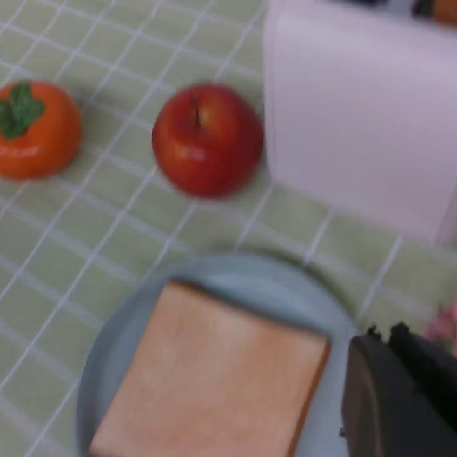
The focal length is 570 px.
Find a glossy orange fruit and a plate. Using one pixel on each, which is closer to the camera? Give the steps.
Glossy orange fruit: at (26, 122), depth ≈ 46.9 cm
Plate: at (249, 280), depth ≈ 40.7 cm
Depths: 40.7 < 46.9
Answer: plate
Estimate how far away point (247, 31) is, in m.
0.520
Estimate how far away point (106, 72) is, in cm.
55.3
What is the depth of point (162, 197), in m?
0.468
